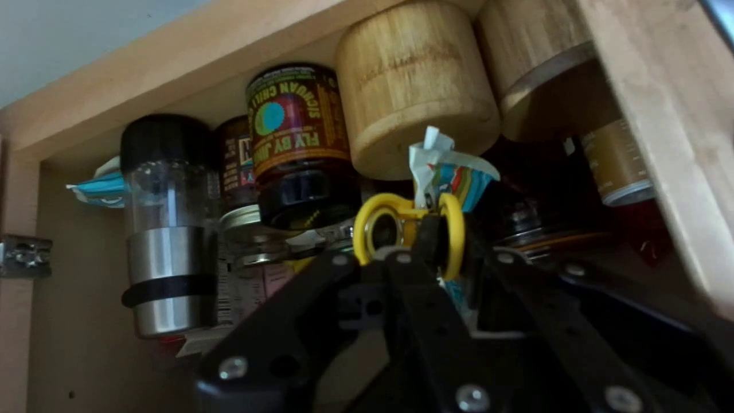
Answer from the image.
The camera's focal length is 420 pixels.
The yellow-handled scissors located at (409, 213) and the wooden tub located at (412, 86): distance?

7.8 cm.

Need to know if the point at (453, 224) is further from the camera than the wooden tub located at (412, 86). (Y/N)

N.

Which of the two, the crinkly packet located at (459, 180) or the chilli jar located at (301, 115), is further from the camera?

The chilli jar.

